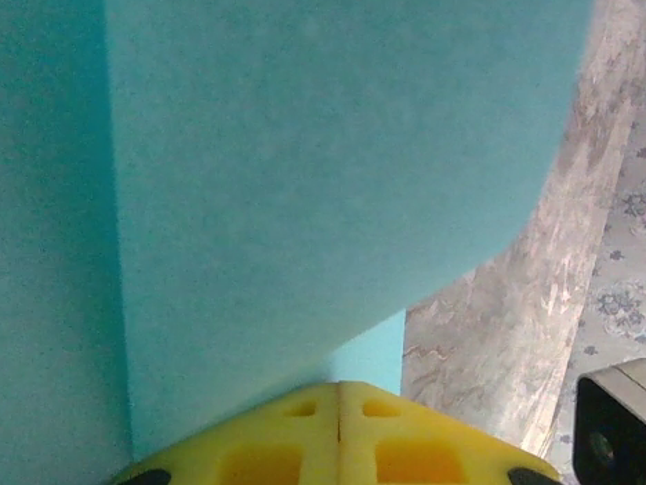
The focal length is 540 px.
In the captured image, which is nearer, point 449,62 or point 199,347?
point 199,347

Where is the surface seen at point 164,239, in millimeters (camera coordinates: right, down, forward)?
(-17, 0, 58)

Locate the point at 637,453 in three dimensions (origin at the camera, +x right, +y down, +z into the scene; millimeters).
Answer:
(83, 55, 144)

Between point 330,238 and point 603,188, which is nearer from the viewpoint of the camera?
point 330,238

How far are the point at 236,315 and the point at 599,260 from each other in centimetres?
63.6

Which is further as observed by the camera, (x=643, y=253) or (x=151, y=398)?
(x=643, y=253)

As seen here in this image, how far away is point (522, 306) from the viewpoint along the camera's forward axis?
260 millimetres

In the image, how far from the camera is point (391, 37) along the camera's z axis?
0.249 feet

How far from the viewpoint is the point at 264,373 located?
3.11 inches

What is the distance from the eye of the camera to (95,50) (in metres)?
0.046

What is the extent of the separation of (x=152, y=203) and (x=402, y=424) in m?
0.045

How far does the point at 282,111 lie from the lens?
0.065m

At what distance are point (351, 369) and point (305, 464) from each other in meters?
0.035

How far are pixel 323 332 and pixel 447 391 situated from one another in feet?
0.364

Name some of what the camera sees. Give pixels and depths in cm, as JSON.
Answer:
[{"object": "paper", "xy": [334, 126], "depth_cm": 7.3}]

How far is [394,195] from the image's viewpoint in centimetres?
8.9

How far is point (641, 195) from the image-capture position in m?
0.581

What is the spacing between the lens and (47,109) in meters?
0.044
